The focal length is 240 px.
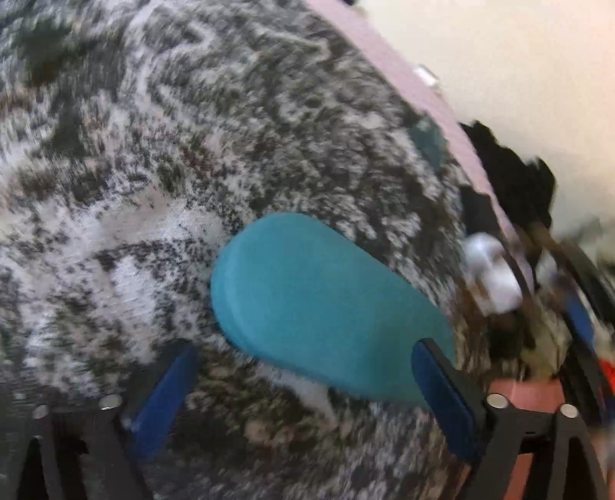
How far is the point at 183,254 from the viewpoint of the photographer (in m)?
0.095

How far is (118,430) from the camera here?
4.6 cm

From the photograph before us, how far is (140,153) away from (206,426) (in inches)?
4.76

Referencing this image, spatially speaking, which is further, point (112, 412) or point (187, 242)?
point (187, 242)

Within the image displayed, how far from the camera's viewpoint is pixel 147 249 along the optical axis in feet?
0.286

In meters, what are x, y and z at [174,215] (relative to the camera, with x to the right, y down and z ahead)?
(-0.055, -0.016, 0.096)

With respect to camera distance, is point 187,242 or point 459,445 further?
point 187,242

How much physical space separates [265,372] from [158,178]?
96 mm

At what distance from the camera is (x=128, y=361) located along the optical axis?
73 millimetres

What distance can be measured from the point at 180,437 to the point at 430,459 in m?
0.196

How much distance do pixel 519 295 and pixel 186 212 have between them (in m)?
0.232

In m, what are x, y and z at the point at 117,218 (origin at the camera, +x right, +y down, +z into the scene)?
(-0.076, -0.015, 0.082)

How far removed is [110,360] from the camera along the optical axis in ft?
0.226

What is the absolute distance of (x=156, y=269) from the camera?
0.088m

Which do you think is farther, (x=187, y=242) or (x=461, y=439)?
(x=187, y=242)

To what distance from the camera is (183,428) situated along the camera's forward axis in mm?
76

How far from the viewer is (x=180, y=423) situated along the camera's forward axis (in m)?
0.076

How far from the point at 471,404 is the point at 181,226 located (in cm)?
12.3

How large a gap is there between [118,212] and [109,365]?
0.060 meters

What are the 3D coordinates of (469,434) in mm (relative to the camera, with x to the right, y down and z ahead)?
(46, 51, 48)

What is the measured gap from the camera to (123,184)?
0.085 m
